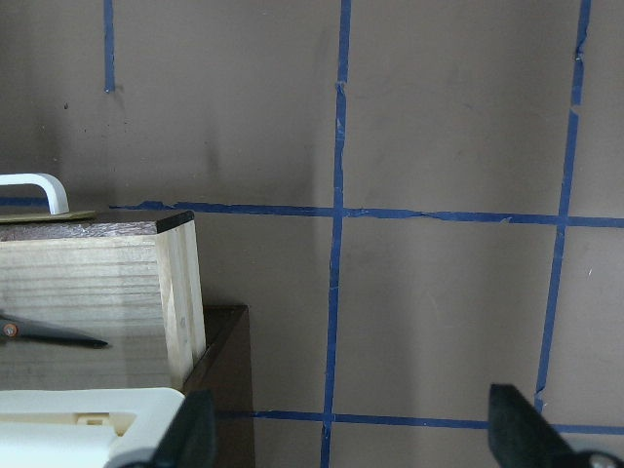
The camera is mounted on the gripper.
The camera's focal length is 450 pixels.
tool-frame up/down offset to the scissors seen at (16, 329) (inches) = down by 1.9
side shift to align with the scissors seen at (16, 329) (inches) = left by 10.4
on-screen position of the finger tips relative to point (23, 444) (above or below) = above
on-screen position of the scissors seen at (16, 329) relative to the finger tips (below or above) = above
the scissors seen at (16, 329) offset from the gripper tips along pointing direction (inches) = 8.6
